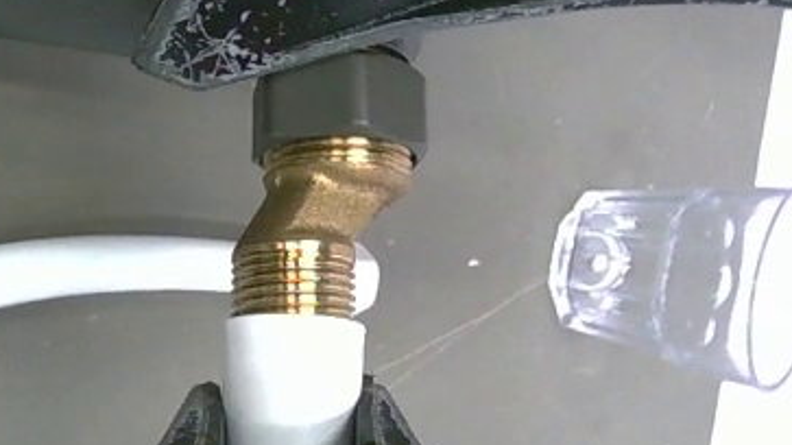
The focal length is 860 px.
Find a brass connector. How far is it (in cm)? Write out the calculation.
Position in the image: (328, 184)
Edges: (290, 313), (348, 139)
Apparent size = √((348 − 290)² + (313 − 139)²) = 183 px
Real size ≈ 2.8 cm
Depth = focal length × real size / apparent size = 860 × 2.8 / 183 = 13.2 cm
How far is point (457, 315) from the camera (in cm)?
33.6
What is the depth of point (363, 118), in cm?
12.9
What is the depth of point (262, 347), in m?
0.13
